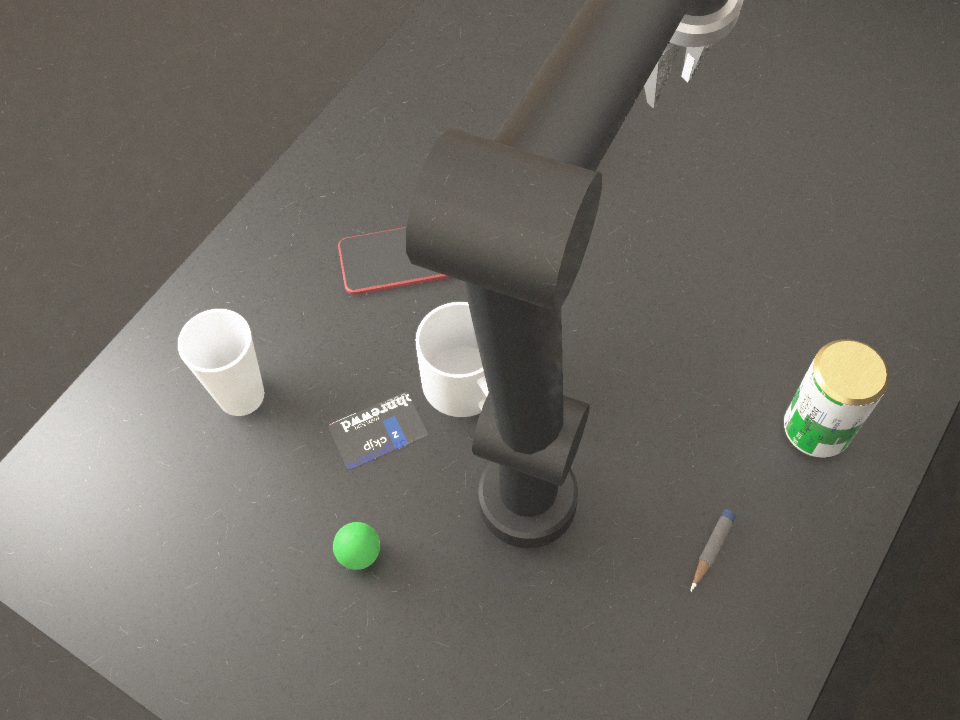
Question: Give an estimate of the distance between the mug at pixel (451, 355) and the ball at pixel (356, 545). Give it in metres. Round it.
Answer: 0.23 m

Question: Estimate how far from the lens the ball at pixel (356, 545) is. Give it in metres. Round it.
Answer: 0.95 m

Question: Depth comparison between the spot at pixel (400, 438) and the spot at pixel (893, 578): which is farther?
Answer: The spot at pixel (893, 578)

